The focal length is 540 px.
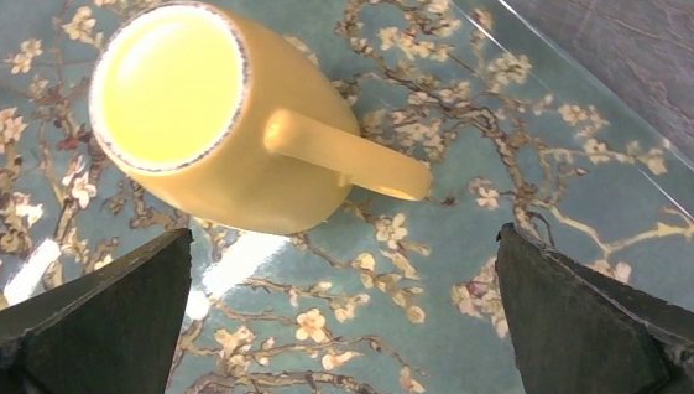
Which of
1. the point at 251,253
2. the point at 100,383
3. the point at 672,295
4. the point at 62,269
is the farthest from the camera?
the point at 62,269

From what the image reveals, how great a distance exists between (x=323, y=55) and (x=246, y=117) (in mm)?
117

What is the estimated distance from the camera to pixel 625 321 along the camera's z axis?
8.3cm

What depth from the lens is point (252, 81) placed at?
0.525 ft

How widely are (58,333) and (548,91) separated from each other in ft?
0.716

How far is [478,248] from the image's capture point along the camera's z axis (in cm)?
23.8

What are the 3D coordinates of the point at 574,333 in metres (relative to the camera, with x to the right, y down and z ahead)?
(0.042, 0.025, 0.099)

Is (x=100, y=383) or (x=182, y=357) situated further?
(x=182, y=357)

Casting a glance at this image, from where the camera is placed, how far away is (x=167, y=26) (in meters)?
0.166

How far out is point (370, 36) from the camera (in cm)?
26.1

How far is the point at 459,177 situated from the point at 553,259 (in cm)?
13.1

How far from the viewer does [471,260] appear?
23.7cm

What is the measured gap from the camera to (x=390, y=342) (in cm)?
24.1

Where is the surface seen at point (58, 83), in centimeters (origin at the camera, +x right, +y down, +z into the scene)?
(-16.4, -6.4, 30.1)

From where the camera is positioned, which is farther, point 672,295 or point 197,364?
point 197,364

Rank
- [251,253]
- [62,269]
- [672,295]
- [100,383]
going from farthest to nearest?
[62,269] → [251,253] → [672,295] → [100,383]

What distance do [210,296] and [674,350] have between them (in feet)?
0.735

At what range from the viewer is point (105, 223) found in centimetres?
28.2

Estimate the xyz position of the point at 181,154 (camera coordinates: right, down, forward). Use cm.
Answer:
(-5.0, -1.3, 16.1)

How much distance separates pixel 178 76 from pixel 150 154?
2.6cm

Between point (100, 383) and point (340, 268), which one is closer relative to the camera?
point (100, 383)

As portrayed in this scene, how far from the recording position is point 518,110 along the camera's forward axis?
24.1 cm

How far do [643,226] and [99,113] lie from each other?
0.214 meters
